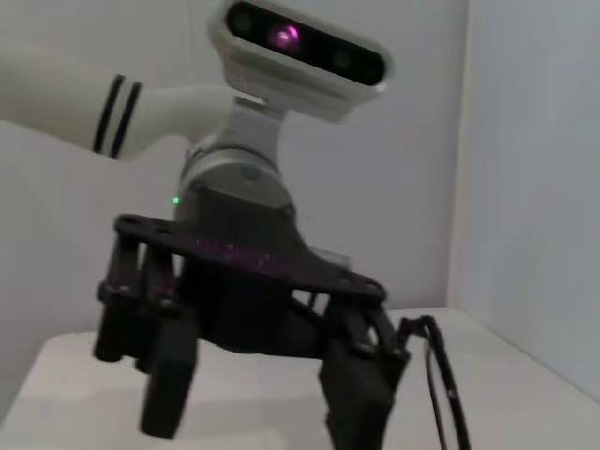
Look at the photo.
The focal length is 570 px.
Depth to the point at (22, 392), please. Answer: roughly 579 millimetres
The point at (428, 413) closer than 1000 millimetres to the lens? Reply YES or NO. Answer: YES
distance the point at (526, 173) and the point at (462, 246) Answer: roughly 185 millimetres
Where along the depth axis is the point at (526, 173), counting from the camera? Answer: roughly 681 millimetres
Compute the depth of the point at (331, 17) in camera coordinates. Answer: roughly 738 millimetres
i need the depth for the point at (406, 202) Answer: roughly 831 millimetres
